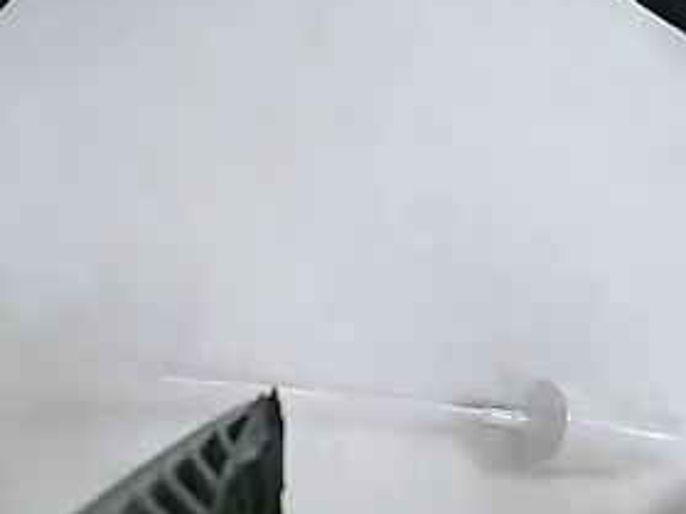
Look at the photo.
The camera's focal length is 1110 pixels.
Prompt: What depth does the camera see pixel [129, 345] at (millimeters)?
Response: 279

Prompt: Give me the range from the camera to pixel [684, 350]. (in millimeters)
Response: 348

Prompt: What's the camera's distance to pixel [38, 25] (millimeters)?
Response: 334

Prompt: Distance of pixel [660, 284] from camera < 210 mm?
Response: no

